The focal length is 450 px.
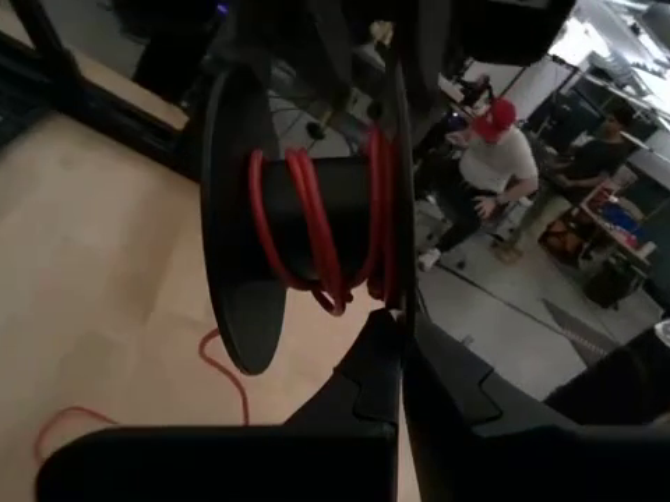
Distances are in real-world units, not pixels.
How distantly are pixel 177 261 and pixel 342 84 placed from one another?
0.364 m

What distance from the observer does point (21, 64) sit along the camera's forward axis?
1.678 ft

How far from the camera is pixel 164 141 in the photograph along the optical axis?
575 mm

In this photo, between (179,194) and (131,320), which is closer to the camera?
(131,320)

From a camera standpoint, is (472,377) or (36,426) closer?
(472,377)

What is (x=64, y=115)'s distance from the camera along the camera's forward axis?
1.720 ft

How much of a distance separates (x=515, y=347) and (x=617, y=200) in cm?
267.7

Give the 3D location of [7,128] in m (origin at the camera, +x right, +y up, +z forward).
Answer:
(-0.298, 0.111, 0.425)

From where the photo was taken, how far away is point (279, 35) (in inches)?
6.74

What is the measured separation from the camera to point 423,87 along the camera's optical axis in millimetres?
139

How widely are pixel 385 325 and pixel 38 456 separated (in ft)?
0.877

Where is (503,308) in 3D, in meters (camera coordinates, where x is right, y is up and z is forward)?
(1.307, -0.450, 3.453)

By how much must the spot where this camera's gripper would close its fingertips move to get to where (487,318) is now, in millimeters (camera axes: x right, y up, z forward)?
(1056, -455, 3012)

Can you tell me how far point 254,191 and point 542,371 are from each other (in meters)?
3.335

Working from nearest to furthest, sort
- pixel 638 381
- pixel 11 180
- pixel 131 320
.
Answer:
pixel 131 320 → pixel 11 180 → pixel 638 381

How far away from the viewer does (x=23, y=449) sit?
0.860 ft

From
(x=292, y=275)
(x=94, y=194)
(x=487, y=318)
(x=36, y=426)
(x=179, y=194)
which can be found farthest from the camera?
(x=487, y=318)

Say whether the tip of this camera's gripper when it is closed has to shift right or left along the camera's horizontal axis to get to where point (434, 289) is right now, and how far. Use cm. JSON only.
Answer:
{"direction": "right", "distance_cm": 64.5}

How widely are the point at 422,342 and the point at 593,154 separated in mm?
4649

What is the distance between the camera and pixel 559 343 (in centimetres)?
361.3

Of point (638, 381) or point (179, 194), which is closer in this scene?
point (179, 194)

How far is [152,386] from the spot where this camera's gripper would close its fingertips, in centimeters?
28.6

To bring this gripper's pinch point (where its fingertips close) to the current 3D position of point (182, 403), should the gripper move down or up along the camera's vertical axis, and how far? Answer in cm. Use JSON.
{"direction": "down", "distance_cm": 9.5}

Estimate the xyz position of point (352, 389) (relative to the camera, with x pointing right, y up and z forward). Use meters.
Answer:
(0.003, -0.021, 0.067)

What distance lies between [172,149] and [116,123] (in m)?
0.067

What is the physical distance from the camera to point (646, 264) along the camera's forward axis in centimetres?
438.4

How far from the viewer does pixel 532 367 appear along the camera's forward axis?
115.45 inches
